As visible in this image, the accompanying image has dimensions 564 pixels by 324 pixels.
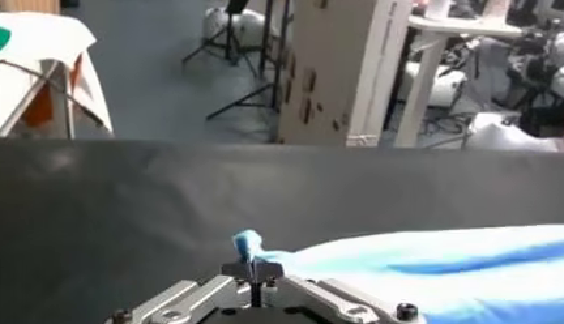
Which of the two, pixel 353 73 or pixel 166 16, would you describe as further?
pixel 166 16

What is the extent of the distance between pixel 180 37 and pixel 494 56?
9.470 ft

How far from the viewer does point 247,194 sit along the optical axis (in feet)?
1.40

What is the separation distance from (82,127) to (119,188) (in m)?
1.93

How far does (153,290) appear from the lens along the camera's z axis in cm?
30.5

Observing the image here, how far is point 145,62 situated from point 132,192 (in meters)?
2.94

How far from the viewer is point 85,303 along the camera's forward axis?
0.932ft

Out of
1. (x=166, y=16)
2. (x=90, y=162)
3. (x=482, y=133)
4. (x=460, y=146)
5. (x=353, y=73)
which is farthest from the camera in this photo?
(x=166, y=16)

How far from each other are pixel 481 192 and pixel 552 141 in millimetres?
1824

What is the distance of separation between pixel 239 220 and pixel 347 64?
3.415ft

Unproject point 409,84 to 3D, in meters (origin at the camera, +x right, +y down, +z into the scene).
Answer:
(0.816, -0.503, 2.890)

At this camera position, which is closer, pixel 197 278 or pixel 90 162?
pixel 197 278

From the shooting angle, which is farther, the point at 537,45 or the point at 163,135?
the point at 163,135

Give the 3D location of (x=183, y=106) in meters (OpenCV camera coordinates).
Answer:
(-0.594, -0.332, 2.527)

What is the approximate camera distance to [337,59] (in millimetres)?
1410

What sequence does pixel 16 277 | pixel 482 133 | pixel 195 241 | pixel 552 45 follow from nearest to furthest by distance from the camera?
pixel 16 277
pixel 195 241
pixel 552 45
pixel 482 133

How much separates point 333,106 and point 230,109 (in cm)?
123.8

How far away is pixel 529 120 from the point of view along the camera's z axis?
2193 millimetres

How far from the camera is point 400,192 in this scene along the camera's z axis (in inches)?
18.54

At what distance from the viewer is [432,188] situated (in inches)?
19.14

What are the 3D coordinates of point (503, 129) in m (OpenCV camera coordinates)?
(1.012, -0.147, 2.091)

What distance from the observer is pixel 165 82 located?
279.7cm

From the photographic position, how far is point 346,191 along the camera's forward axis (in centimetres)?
45.8
